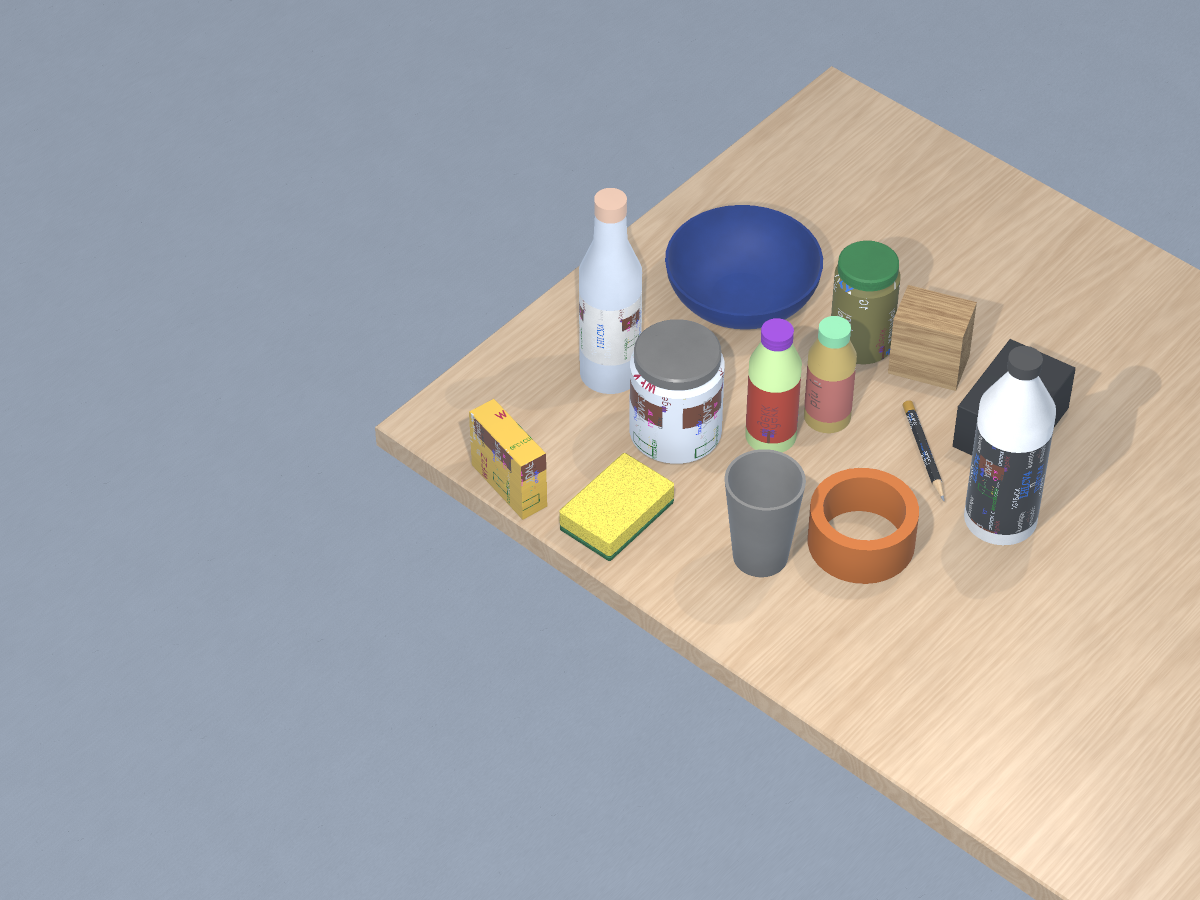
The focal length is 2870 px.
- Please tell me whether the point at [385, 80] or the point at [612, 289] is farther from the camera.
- the point at [385, 80]
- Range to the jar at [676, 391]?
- ~265 cm
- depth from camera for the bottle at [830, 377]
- ~270 cm
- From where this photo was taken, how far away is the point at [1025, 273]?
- ~290 cm
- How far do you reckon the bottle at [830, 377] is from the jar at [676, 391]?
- ~15 cm
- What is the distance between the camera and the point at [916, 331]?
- ~275 cm
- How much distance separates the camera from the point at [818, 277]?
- ~282 cm
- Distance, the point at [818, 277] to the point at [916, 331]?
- ~13 cm
